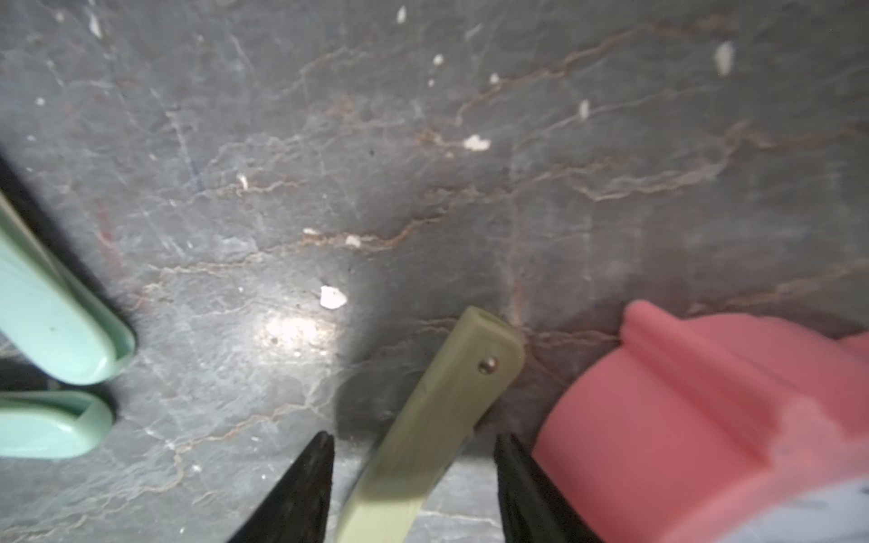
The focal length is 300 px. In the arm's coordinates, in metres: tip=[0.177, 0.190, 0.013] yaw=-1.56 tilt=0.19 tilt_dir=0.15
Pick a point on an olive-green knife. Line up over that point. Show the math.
Olive-green knife: at (451, 399)
Going straight down, the gripper lands at: (420, 446)
Gap right in the picture ~ 0.009 m
Gap up in the picture ~ 0.019 m
Picture right, in the arm's axes = (cos(yaw), sin(yaw)) = (cos(-1.56), sin(-1.56)) = (0.011, -1.000)
Picture up, in the arm's axes = (-sin(yaw), cos(yaw)) = (1.000, 0.011)
Move = gap right * picture right + gap up * picture up = 0.009 * (0.011, -1.000) + 0.019 * (1.000, 0.011) = (0.019, -0.009) m
Target = tip + move = (0.177, 0.190) + (0.019, -0.009) = (0.196, 0.181) m
Length of the move = sqrt(0.019**2 + (-0.009)**2) = 0.021 m
Lined up before the move (within 0.02 m)? 0.021 >= 0.02, so no
